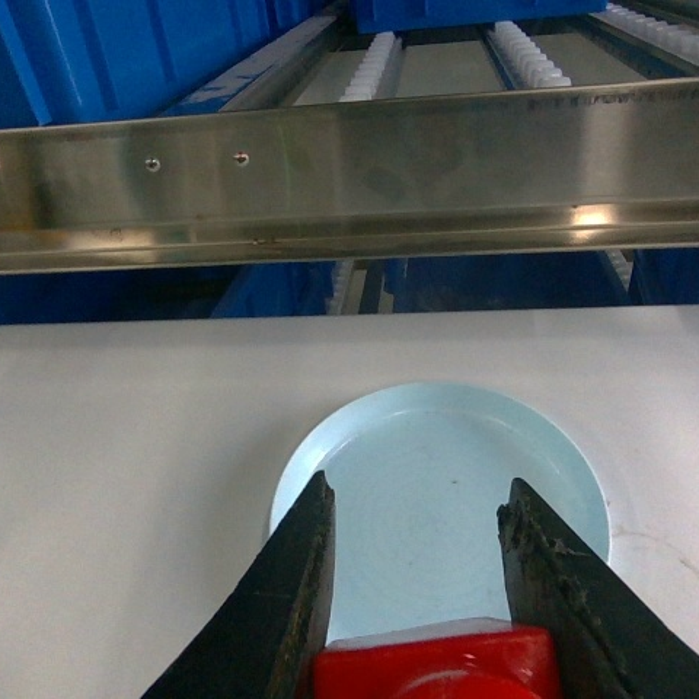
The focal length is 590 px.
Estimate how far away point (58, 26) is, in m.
0.337
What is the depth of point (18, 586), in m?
0.338
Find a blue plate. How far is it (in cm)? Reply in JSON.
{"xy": [449, 466], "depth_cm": 36.4}
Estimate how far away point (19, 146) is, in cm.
36.1
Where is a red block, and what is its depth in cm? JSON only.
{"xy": [434, 663], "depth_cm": 6.9}
